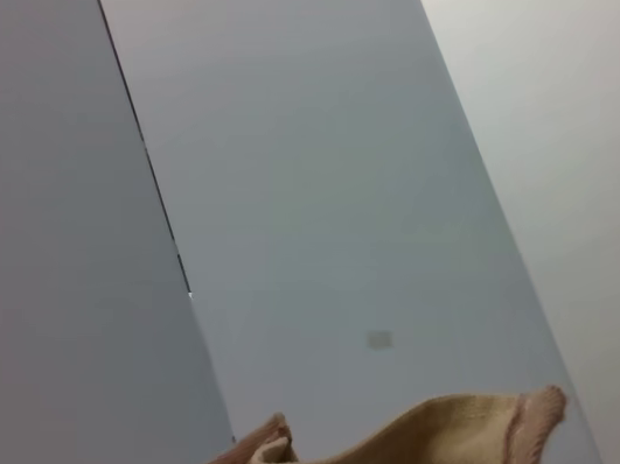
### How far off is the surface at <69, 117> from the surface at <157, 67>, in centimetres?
~17.1 cm

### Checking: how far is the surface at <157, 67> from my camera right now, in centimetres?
Estimated at 87.5 cm.

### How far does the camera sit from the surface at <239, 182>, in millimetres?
Somewhere near 858 mm.

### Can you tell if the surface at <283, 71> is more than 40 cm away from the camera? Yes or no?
yes

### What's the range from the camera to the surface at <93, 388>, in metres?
0.633 m or so.

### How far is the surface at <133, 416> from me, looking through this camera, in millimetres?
Roughly 668 mm.

